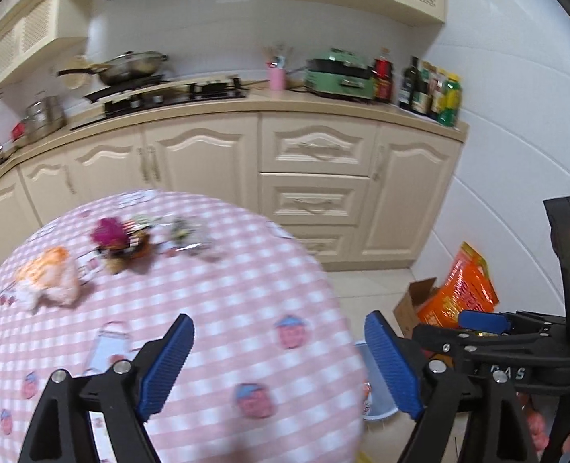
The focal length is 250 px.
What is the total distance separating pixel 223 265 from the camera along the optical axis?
0.821 feet

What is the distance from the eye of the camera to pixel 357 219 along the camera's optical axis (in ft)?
3.276

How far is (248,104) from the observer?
0.689 metres

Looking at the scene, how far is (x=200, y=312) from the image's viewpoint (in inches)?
7.97

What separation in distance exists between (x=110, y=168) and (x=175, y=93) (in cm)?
41.4

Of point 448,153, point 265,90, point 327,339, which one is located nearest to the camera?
point 327,339

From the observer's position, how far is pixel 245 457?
10.8cm

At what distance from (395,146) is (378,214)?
30.3 cm

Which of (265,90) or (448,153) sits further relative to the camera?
(265,90)

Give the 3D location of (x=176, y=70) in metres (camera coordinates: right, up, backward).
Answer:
(-0.549, 0.853, -0.996)

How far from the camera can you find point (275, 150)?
79.9cm

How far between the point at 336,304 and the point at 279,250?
0.288 ft

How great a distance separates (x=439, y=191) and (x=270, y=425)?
1102 millimetres

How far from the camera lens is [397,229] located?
104.9 centimetres

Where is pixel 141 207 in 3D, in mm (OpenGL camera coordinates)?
(-218, 40, -333)

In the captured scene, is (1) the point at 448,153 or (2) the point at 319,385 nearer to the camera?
(2) the point at 319,385

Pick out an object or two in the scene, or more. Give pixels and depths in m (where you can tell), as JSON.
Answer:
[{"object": "magenta packet", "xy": [109, 232], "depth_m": 0.211}, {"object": "crumpled orange-and-white wrapper", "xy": [49, 278]}, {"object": "pink checked table", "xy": [211, 302], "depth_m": 0.212}]

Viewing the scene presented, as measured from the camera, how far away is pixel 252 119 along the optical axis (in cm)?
72.5
